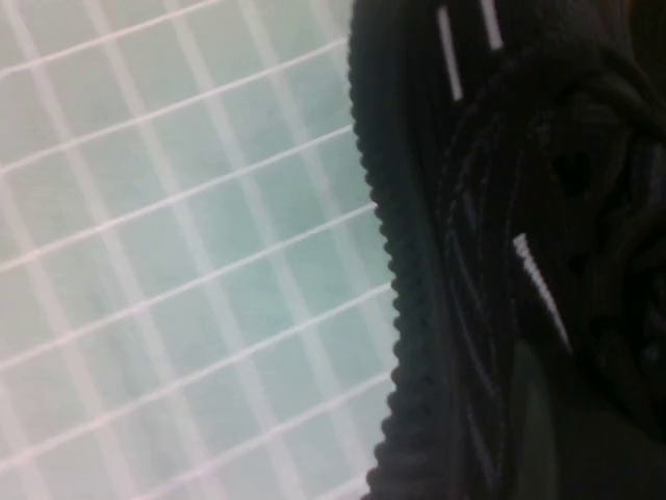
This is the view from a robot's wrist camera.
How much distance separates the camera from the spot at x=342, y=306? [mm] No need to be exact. It's roughly 374 millimetres from the lens.
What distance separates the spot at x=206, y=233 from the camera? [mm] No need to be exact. 359 millimetres, roughly.
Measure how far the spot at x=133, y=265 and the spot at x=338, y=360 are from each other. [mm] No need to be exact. About 129 millimetres, straight-line.
